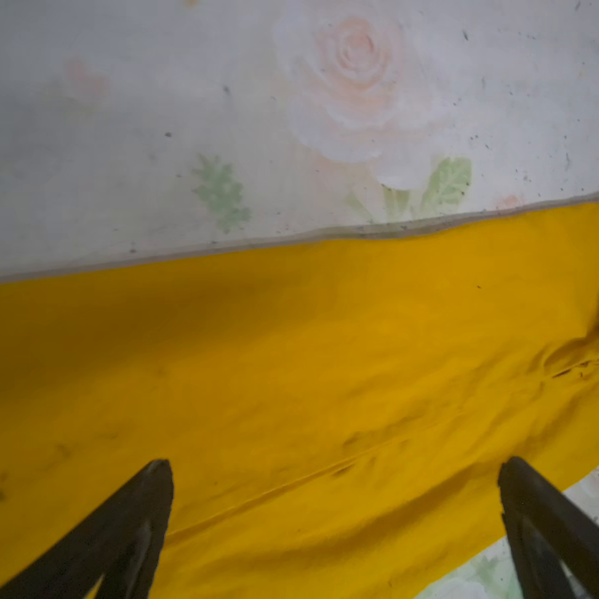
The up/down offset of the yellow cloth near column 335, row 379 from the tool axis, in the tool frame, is 0.04 m down.
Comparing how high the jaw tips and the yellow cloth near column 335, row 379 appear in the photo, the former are lower.
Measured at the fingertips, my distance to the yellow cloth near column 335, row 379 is 0.09 m.
